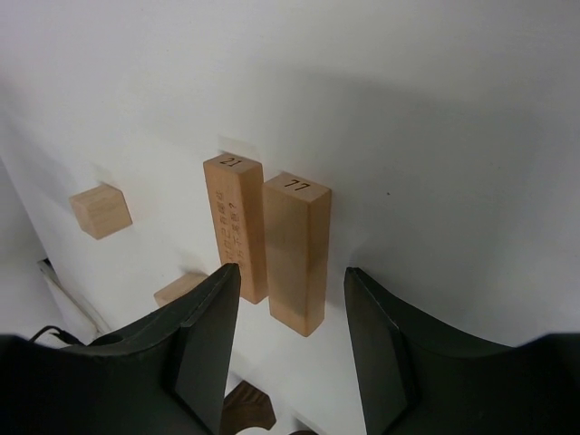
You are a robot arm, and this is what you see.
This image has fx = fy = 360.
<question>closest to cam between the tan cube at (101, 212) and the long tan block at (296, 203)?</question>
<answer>long tan block</answer>
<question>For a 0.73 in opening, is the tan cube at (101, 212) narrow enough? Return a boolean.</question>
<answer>False</answer>
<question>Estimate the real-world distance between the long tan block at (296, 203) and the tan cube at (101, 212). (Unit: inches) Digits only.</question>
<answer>7.9</answer>
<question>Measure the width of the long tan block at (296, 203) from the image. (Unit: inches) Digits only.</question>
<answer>1.0</answer>
